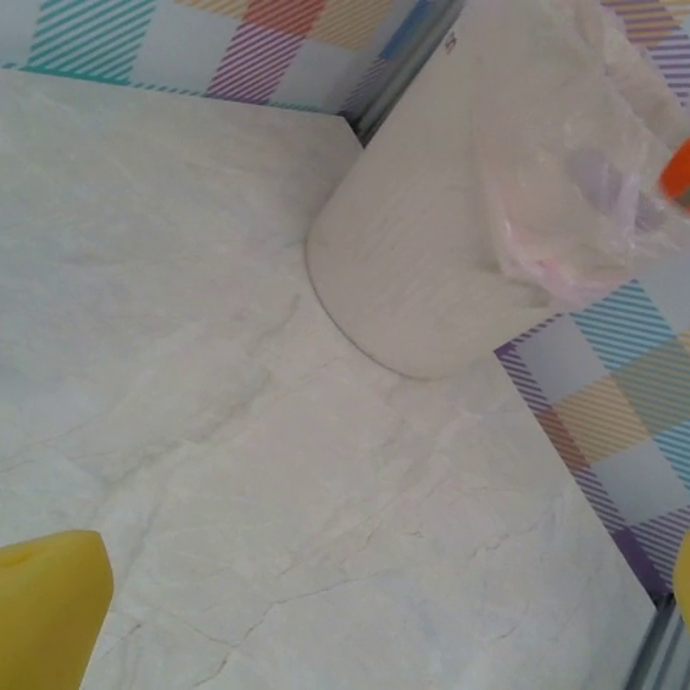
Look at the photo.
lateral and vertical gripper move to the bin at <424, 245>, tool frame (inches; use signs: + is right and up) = [1.2, -2.0]
